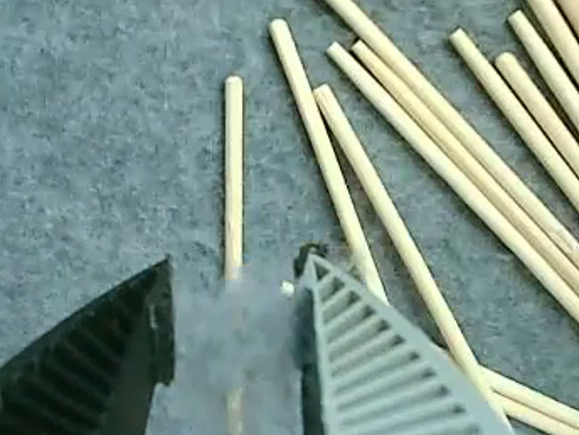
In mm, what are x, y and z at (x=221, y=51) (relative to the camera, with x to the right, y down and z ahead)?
(-21, -52, 235)

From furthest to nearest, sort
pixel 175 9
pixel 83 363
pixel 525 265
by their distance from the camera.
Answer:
pixel 525 265
pixel 175 9
pixel 83 363

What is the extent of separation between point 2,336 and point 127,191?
0.07 m

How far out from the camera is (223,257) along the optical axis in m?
0.25

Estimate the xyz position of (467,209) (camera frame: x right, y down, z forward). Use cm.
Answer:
(5.6, -0.3, 25.0)

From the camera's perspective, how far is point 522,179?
9.77 inches

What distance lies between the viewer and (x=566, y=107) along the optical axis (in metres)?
0.24

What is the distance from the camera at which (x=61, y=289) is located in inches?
9.83

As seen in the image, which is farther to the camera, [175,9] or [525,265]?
[525,265]

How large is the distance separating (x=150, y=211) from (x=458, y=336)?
10.7cm

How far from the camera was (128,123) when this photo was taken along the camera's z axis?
238 millimetres

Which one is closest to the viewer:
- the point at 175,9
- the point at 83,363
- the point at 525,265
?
the point at 83,363

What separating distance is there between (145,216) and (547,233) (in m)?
0.13

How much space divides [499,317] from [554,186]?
0.150ft

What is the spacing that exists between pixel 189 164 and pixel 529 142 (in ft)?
0.35

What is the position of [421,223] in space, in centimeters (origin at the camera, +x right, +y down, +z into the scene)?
(4.2, 0.2, 25.0)

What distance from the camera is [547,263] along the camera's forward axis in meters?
0.25

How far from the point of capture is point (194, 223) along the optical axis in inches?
9.70

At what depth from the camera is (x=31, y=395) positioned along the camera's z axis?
98mm

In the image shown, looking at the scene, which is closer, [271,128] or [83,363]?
[83,363]

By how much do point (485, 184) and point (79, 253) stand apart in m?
0.13

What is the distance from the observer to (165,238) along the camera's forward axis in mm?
247
